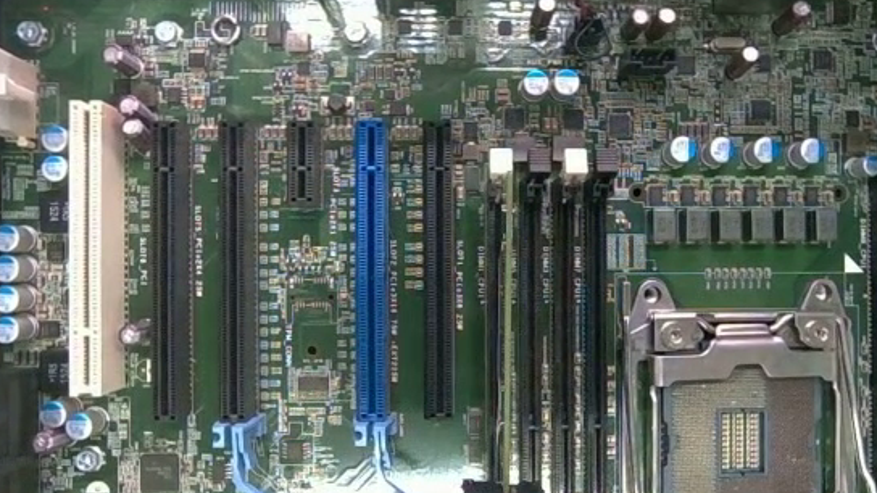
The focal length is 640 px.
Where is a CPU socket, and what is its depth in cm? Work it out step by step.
Pixel: (745, 476)
Endpoints: (621, 437), (863, 440)
Span in the image = sqrt((863 - 621)^2 + (440 - 437)^2) = 242 px
Real span ≈ 7.7 cm
Depth = focal length * real span / span in the image = 640 * 7.7 / 242 = 20.4 cm
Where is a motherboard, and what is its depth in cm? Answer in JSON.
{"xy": [416, 250], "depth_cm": 19.9}
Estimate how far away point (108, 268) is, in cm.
18.7
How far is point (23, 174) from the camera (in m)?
0.19
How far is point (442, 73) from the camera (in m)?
0.20
